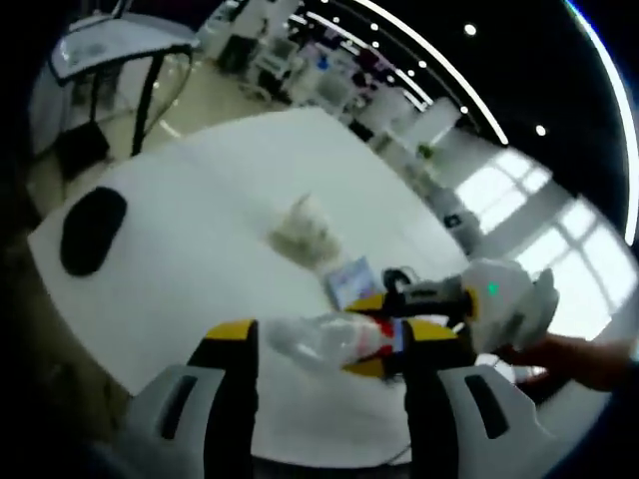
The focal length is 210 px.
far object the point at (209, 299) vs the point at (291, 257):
the point at (291, 257)
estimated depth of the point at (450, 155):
477 centimetres
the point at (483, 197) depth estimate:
318 centimetres
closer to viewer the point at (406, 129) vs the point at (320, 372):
the point at (320, 372)
